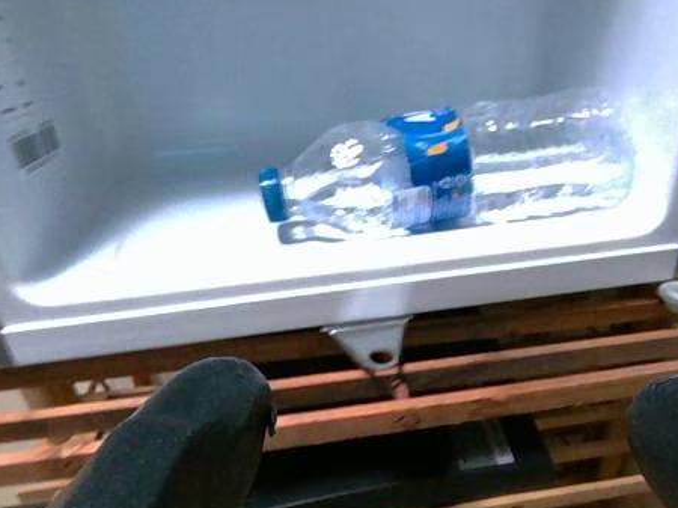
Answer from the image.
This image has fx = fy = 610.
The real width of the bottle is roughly 6.8 cm.
